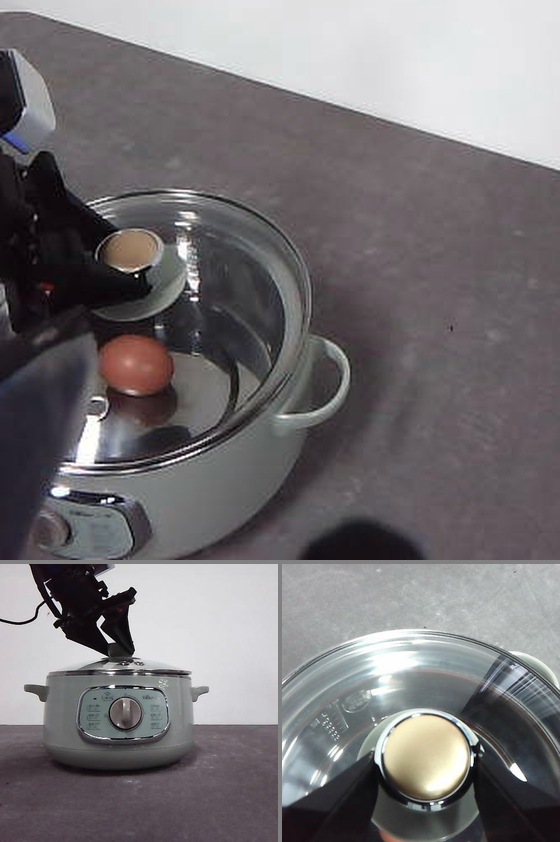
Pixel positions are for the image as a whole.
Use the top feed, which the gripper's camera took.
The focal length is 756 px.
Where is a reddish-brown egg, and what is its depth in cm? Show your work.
Pixel: (137, 364)
Endpoints: (137, 335), (137, 396)
Size in pixels = 396 − 335 = 61 px
Real size ≈ 4.3 cm
Depth = focal length × real size / size in pixels = 756 × 4.3 / 61 = 53.3 cm
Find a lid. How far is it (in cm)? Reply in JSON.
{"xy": [228, 276], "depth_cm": 60.6}
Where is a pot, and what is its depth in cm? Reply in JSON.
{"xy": [219, 486], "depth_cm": 48.2}
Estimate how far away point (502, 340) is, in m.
0.707
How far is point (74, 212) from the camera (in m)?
0.482
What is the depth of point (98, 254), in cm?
49.1
